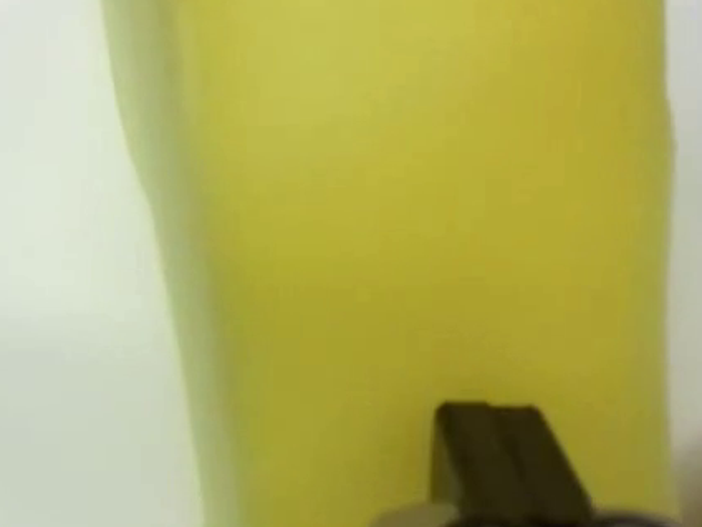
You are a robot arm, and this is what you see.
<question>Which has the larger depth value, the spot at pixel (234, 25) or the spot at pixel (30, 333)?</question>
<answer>The spot at pixel (30, 333).</answer>
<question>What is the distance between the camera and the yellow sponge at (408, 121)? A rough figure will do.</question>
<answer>16 cm.</answer>
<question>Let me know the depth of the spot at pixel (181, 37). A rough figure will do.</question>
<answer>16 cm.</answer>
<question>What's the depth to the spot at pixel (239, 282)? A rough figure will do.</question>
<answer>17 cm.</answer>
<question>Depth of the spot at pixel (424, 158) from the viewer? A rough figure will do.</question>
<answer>17 cm.</answer>
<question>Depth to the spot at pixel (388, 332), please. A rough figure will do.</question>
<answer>17 cm.</answer>
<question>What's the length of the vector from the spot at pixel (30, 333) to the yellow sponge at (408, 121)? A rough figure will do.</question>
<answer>14 cm.</answer>
